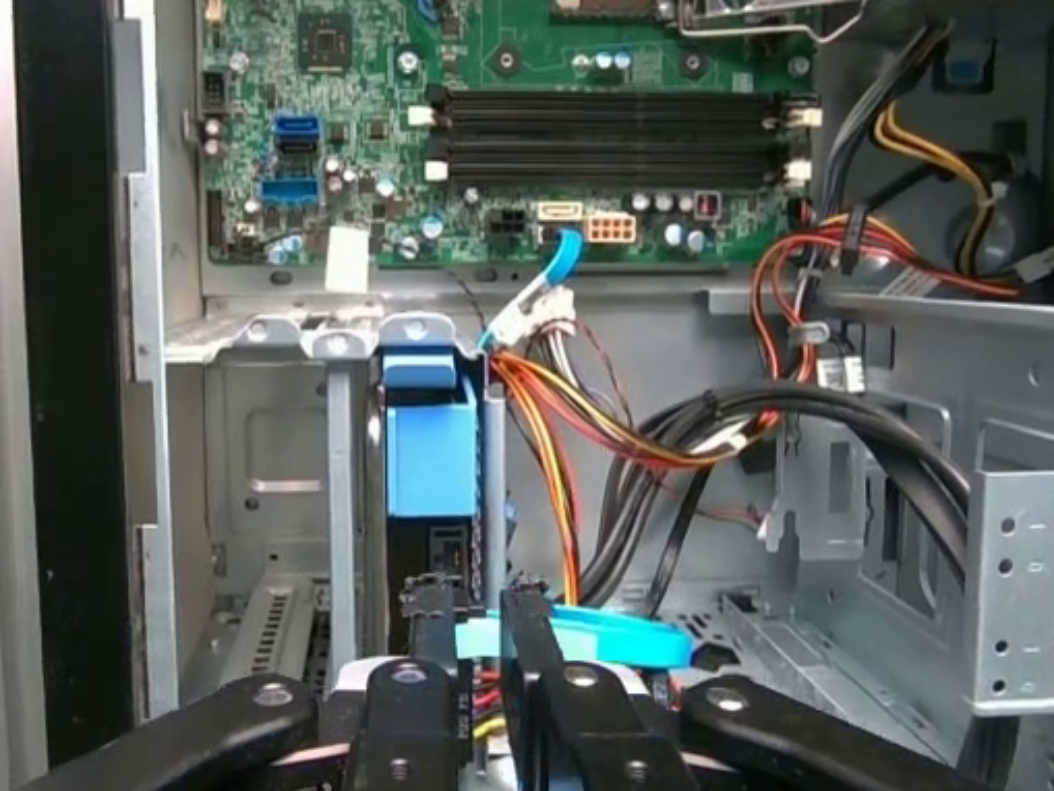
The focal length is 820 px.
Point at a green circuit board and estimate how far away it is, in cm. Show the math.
Pixel: (324, 34)
Opposite edges: (203, 41), (806, 41)
Apparent size = 806 - 203 = 603 px
Real size ~ 24.2 cm
Depth = focal length * real size / apparent size = 820 * 24.2 / 603 = 32.9 cm
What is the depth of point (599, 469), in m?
0.353
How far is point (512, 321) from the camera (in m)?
0.284
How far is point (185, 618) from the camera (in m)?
0.286
